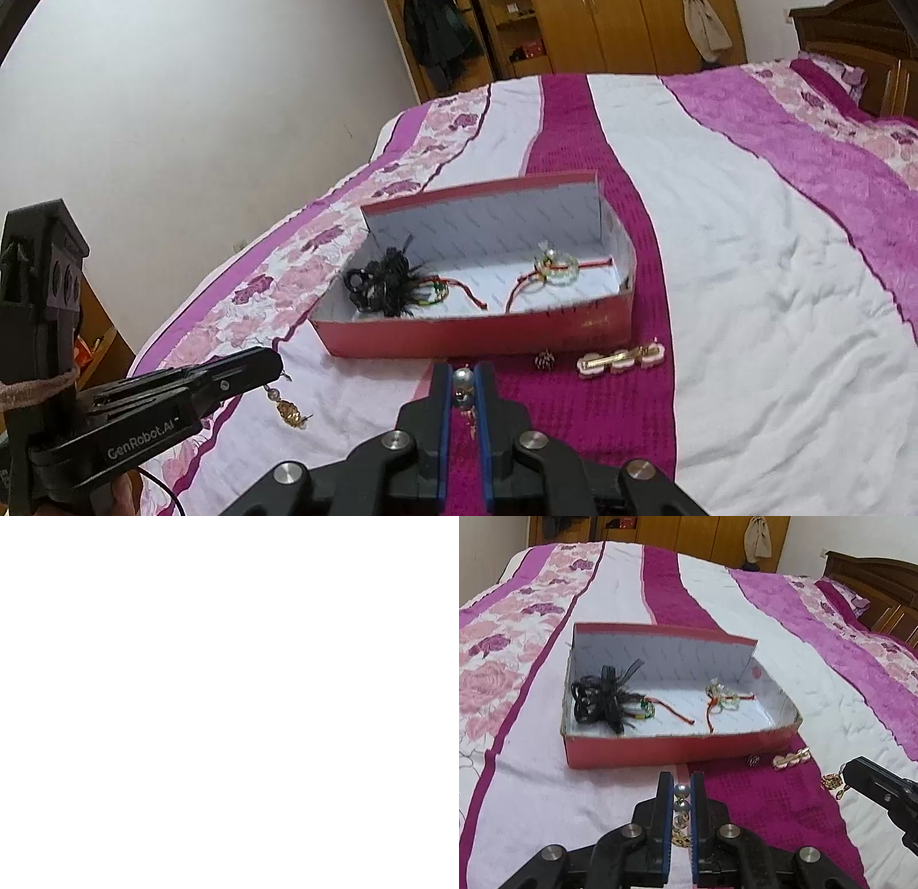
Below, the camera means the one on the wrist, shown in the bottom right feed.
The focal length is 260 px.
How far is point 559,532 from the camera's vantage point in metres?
2.144

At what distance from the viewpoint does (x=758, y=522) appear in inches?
83.52

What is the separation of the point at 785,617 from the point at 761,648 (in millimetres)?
502

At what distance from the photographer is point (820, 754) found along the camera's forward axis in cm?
31.3

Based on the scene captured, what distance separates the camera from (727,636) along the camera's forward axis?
0.360m

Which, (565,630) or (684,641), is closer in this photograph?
(684,641)

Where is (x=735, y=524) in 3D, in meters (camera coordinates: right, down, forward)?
(0.499, -1.840, 2.164)

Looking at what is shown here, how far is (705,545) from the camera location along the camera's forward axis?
2.266m

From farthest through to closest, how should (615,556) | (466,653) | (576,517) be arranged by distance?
(576,517)
(615,556)
(466,653)

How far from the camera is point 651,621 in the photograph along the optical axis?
557 millimetres

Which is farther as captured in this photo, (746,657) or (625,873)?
(746,657)

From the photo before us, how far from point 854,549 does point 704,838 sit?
2.282m

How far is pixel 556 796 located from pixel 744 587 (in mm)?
1185

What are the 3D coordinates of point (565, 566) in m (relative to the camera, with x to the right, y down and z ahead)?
(-0.516, -0.595, 0.899)

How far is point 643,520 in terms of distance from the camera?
2.009m

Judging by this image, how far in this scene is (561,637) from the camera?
0.417 metres

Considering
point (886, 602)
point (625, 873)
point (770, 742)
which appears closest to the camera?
point (625, 873)

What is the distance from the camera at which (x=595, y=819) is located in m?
0.189

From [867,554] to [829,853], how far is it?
2088 millimetres

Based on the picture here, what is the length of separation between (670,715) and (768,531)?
2.761 m

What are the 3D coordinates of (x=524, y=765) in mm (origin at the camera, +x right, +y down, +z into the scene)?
(-158, 59, 207)

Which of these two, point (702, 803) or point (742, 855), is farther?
point (702, 803)

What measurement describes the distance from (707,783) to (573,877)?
0.195 meters
